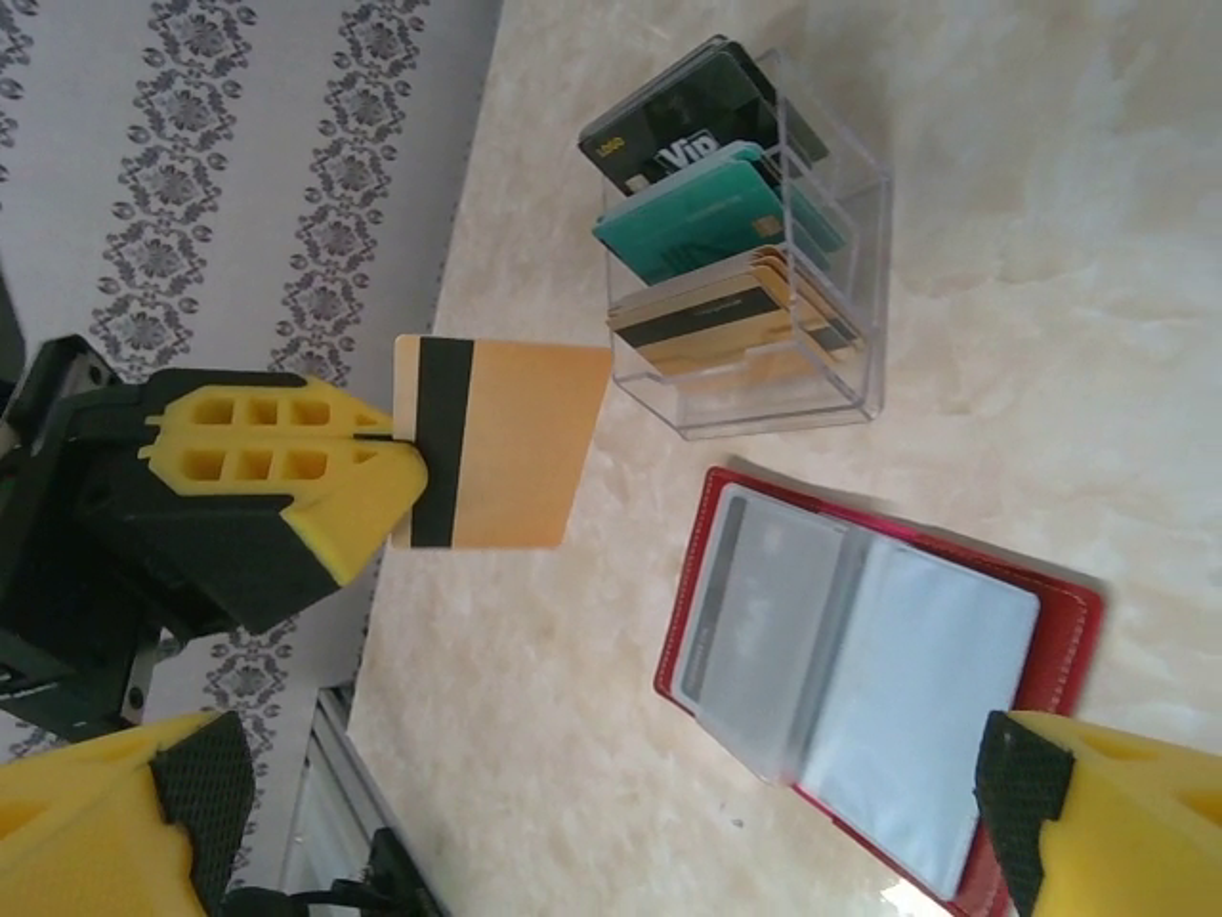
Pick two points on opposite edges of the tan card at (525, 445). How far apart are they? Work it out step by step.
Actual size ≈ 4.8 cm
Edges: (412, 442), (587, 448)
Size in pixels = √((587 - 412)² + (448 - 442)²) = 175 px
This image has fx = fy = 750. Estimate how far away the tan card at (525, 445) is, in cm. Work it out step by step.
Depth = focal length · actual size / size in pixels = 750 · 4.8 / 175 = 20.6 cm
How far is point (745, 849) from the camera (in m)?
0.289
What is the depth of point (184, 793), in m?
0.081
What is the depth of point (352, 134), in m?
0.664
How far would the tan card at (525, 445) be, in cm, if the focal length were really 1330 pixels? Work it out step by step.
Depth = focal length · actual size / size in pixels = 1330 · 4.8 / 175 = 36.5 cm
